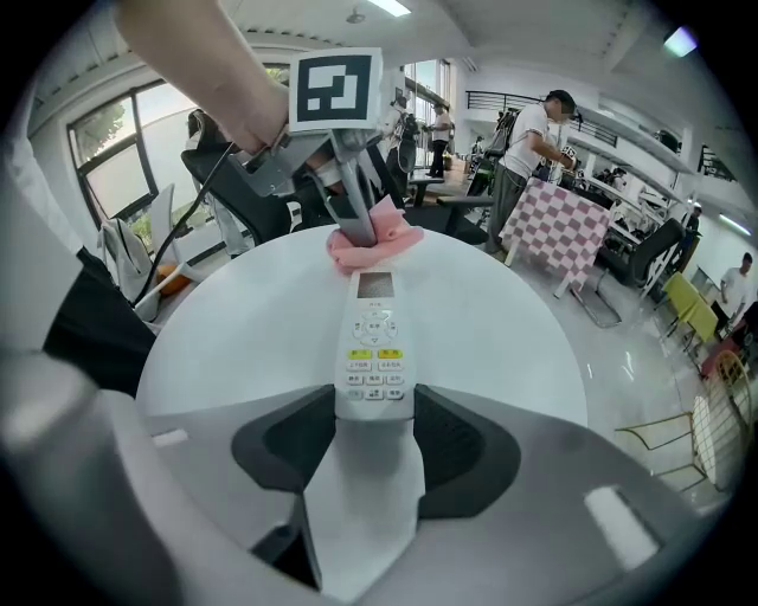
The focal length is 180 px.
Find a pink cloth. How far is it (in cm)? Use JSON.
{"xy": [396, 237], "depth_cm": 19.7}
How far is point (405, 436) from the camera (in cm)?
10.4
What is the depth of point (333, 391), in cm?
9.6
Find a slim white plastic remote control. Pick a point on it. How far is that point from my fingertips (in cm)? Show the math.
Where the fingertips would meet: at (365, 385), depth: about 10.7 cm
Slim white plastic remote control: at (374, 369), depth: about 10.6 cm
Forward = object depth - fingertip depth = 10.6 - 10.7 = -0.1 cm
Right of the fingertips: about 0.6 cm
Down from the fingertips: about -1.1 cm
Total distance = sqrt(forward^2 + right^2 + down^2) = sqrt((-0.1)^2 + 0.6^2 + (-1.1)^2) = 1.3 cm
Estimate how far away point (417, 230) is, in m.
0.197
